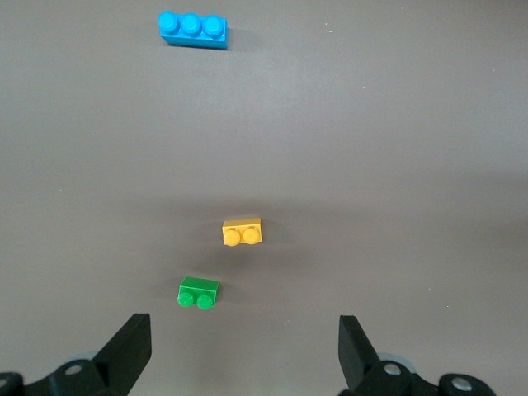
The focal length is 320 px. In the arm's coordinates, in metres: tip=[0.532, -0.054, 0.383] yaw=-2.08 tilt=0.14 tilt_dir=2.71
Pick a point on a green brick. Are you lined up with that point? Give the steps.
Green brick: at (196, 290)
Going straight down, the gripper lands at: (258, 186)
Error right in the image ~ -0.105 m
Error up in the image ~ -0.165 m
Image right, in the arm's axes = (cos(yaw), sin(yaw)) = (cos(-2.08), sin(-2.08)) = (-0.487, -0.873)
Image up, in the arm's axes = (-sin(yaw), cos(yaw)) = (0.873, -0.487)
Move = error right * image right + error up * image up = -0.105 * (-0.487, -0.873) + (-0.165) * (0.873, -0.487) = (-0.093, 0.172) m
Target = tip + move = (0.532, -0.054) + (-0.093, 0.172) = (0.439, 0.118) m
Distance to move = sqrt((-0.093)**2 + 0.172**2) = 0.196 m
Lined up (within 0.02 m)? 0.196 >= 0.02, so no
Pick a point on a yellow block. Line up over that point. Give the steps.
Yellow block: at (239, 231)
Going straight down, the gripper lands at: (258, 186)
Error right in the image ~ -0.030 m
Error up in the image ~ -0.063 m
Image right, in the arm's axes = (cos(yaw), sin(yaw)) = (cos(-2.08), sin(-2.08)) = (-0.487, -0.873)
Image up, in the arm's axes = (-sin(yaw), cos(yaw)) = (0.873, -0.487)
Move = error right * image right + error up * image up = -0.030 * (-0.487, -0.873) + (-0.063) * (0.873, -0.487) = (-0.040, 0.057) m
Target = tip + move = (0.532, -0.054) + (-0.040, 0.057) = (0.492, 0.003) m
Distance to move = sqrt((-0.040)**2 + 0.057**2) = 0.070 m
Lined up before the move (within 0.02 m)? 0.070 >= 0.02, so no
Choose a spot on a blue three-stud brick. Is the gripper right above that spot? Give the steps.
Blue three-stud brick: at (190, 29)
Going straight down, the gripper lands at: (258, 186)
Error right in the image ~ -0.089 m
Error up in the image ~ 0.234 m
Image right, in the arm's axes = (cos(yaw), sin(yaw)) = (cos(-2.08), sin(-2.08)) = (-0.487, -0.873)
Image up, in the arm's axes = (-sin(yaw), cos(yaw)) = (0.873, -0.487)
Move = error right * image right + error up * image up = -0.089 * (-0.487, -0.873) + 0.234 * (0.873, -0.487) = (0.248, -0.036) m
Target = tip + move = (0.532, -0.054) + (0.248, -0.036) = (0.780, -0.090) m
Distance to move = sqrt(0.248**2 + (-0.036)**2) = 0.251 m
Lined up (within 0.02 m)? 0.251 >= 0.02, so no
